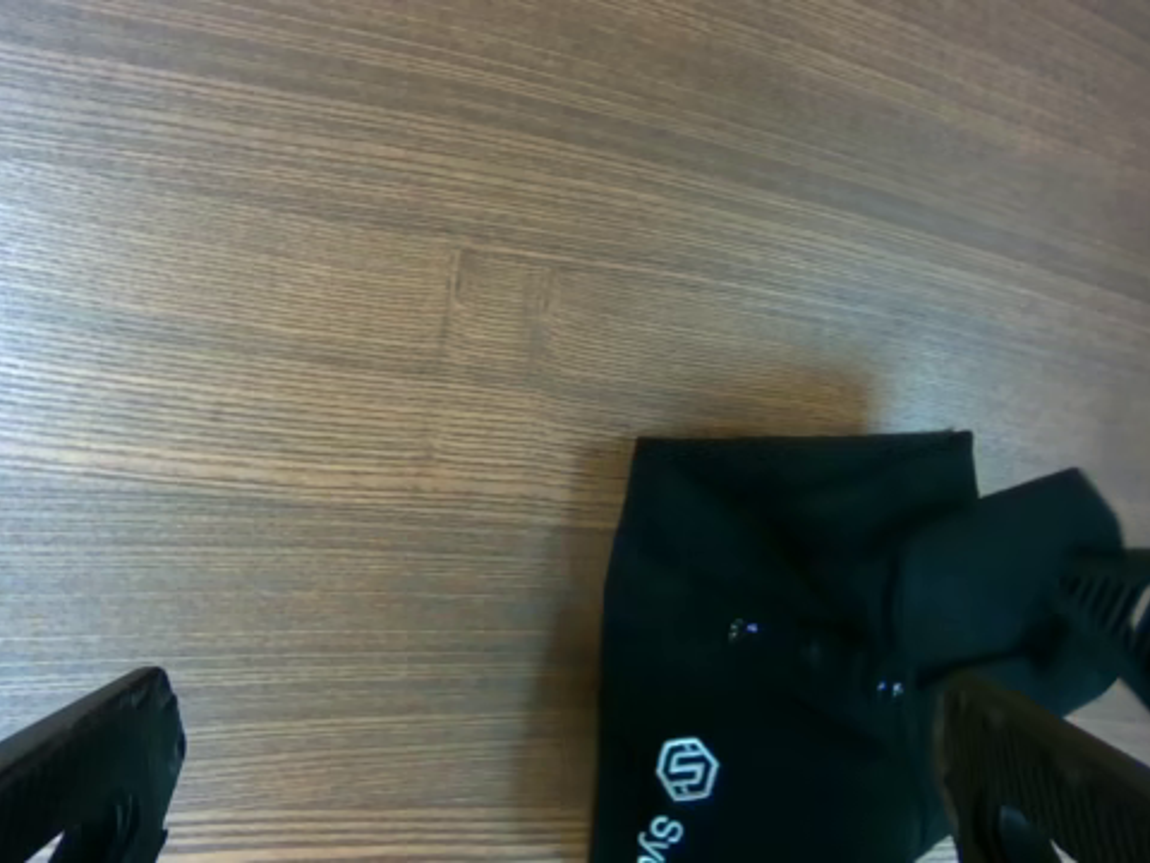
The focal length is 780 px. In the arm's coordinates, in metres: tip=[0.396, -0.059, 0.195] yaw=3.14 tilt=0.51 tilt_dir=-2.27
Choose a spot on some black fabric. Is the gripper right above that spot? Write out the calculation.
Black fabric: pixel (825, 576)
Where the gripper would land: (372, 482)
Gap right in the picture: about 0.183 m
Gap up in the picture: about -0.043 m
Picture right, in the arm's axes = (cos(yaw), sin(yaw)) = (cos(3.14), sin(3.14)) = (-1.000, 0.002)
Picture up, in the arm's axes = (-sin(yaw), cos(yaw)) = (-0.002, -1.000)
Move = gap right * picture right + gap up * picture up = 0.183 * (-1.000, 0.002) + (-0.043) * (-0.002, -1.000) = (-0.183, 0.043) m
New position = tip + move = (0.396, -0.059) + (-0.183, 0.043) = (0.213, -0.016) m
Length of the move = sqrt((-0.183)^2 + 0.043^2) = 0.188 m
Lined up (within 0.02 m)? 0.188 >= 0.02, so no
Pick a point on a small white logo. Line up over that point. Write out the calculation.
Small white logo: pixel (686, 763)
Where the gripper would land: (372, 482)
Gap right in the picture: about 0.119 m
Gap up in the picture: about -0.115 m
Picture right, in the arm's axes = (cos(yaw), sin(yaw)) = (cos(3.14), sin(3.14)) = (-1.000, 0.002)
Picture up, in the arm's axes = (-sin(yaw), cos(yaw)) = (-0.002, -1.000)
Move = gap right * picture right + gap up * picture up = 0.119 * (-1.000, 0.002) + (-0.115) * (-0.002, -1.000) = (-0.119, 0.115) m
New position = tip + move = (0.396, -0.059) + (-0.119, 0.115) = (0.277, 0.056) m
Length of the move = sqrt((-0.119)^2 + 0.115^2) = 0.165 m
Lined up to begin with (within 0.02 m)? 0.165 >= 0.02, so no
